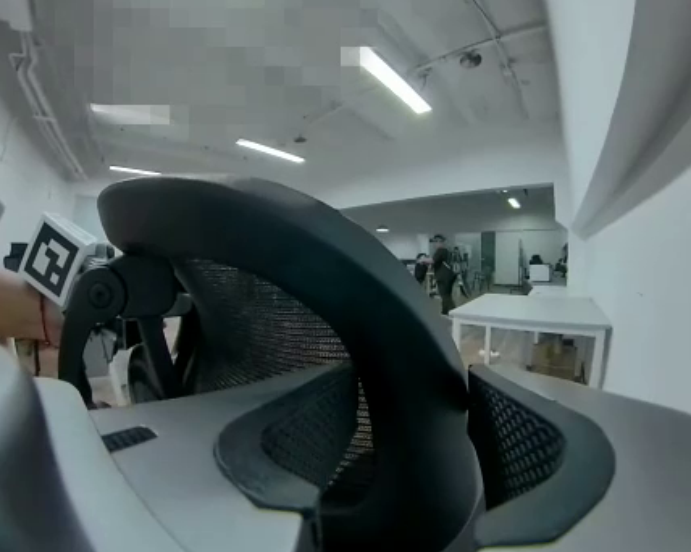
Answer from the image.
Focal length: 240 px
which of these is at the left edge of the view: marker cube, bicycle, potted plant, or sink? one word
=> cube
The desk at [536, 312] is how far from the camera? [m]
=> Approximately 1.28 m.
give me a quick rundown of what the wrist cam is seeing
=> A big black curved frame with mesh panels fills the foreground, with part of someone's arm and a cube with a black-and-white marker at the left. Behind it is a white room with strip lights on the ceiling, a white table on the right, and people standing further back.
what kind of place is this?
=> Indoor white-walled workspace
